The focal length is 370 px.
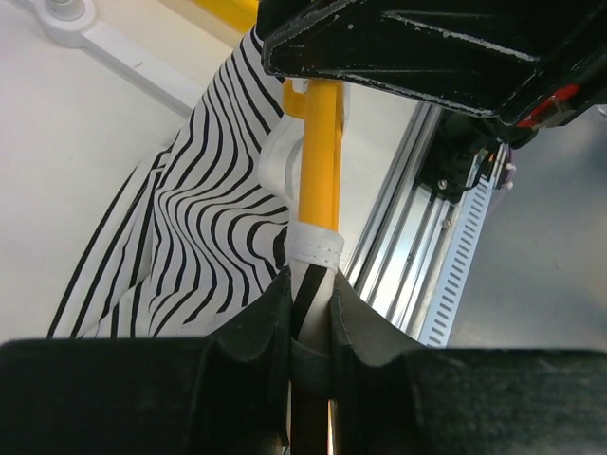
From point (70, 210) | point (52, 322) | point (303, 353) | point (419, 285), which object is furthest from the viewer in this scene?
point (419, 285)

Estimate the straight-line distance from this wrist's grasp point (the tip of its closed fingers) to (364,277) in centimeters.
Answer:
30.8

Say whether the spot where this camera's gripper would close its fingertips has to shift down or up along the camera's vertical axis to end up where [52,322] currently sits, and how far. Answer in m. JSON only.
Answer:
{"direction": "down", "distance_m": 0.067}

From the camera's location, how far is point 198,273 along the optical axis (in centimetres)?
34.3

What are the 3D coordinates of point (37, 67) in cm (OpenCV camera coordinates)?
(-28.5, -16.9, 38.5)

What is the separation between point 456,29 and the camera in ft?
0.345

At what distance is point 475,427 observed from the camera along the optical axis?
0.029 m

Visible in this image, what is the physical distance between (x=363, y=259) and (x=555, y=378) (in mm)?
425

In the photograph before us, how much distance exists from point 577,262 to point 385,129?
0.359 meters

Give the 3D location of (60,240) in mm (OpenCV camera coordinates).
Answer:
(-239, 12, 354)

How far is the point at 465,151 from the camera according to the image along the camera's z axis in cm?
51.4

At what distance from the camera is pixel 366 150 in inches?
19.44

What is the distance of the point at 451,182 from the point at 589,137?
1.121ft

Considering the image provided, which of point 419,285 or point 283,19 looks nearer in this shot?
point 283,19

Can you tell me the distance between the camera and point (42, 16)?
0.375 meters

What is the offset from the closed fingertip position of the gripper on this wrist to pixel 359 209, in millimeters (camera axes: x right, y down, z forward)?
(64, -42, 319)

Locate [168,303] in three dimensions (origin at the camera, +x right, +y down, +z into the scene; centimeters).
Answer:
(-12.6, 6.8, 33.3)

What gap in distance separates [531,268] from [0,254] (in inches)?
24.93

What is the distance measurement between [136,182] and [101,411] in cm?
39.7

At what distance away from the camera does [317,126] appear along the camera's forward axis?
12.1 cm

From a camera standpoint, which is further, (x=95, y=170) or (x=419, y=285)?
(x=419, y=285)

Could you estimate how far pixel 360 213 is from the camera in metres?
0.467

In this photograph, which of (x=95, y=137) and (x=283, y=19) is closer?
(x=283, y=19)

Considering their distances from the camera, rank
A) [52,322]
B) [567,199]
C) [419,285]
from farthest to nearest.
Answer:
1. [567,199]
2. [419,285]
3. [52,322]

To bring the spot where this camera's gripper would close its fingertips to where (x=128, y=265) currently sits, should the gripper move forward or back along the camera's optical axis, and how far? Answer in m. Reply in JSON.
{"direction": "forward", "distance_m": 0.206}

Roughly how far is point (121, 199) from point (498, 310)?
18.93 inches

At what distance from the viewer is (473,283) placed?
0.490 m
